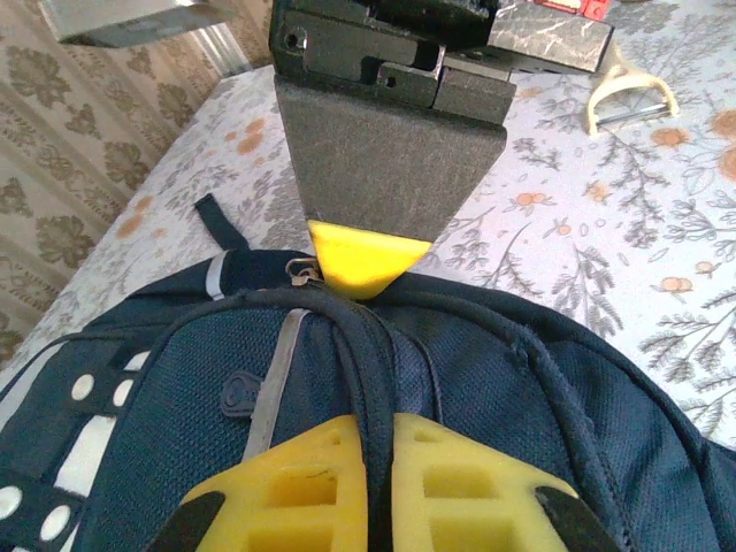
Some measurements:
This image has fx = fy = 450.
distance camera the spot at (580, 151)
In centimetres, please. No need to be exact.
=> Approximately 34 centimetres.
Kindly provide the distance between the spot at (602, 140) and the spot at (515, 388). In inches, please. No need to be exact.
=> Approximately 11 inches.
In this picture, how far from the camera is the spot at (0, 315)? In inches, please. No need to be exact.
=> Approximately 19 inches.
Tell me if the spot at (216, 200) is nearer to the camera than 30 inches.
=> Yes.
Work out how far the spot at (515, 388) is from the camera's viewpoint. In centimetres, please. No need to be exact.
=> Approximately 12 centimetres.
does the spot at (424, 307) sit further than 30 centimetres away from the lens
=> No.
